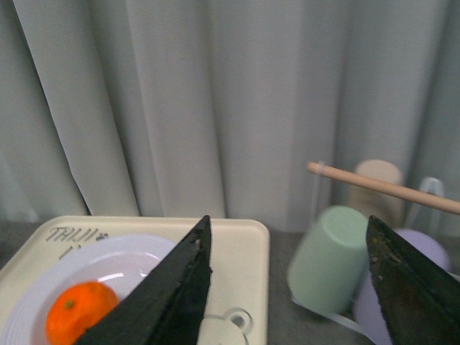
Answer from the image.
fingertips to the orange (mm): 356
